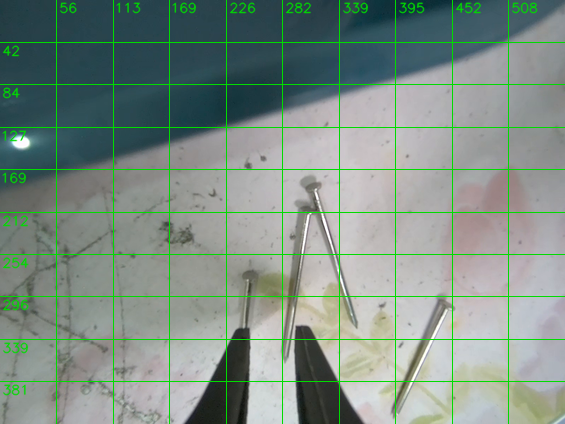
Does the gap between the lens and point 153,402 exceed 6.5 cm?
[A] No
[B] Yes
B
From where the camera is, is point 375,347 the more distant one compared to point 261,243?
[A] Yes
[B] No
A
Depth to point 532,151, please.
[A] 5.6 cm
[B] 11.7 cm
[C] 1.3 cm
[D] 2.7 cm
B
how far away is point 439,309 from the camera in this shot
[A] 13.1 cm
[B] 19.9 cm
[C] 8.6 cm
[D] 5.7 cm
A
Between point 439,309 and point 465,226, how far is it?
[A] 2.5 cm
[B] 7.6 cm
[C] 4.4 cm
C
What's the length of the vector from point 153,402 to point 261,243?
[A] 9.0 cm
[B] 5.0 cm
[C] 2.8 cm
A
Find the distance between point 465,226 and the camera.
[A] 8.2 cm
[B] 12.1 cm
B
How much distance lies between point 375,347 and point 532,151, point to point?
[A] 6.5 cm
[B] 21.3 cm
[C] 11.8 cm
C
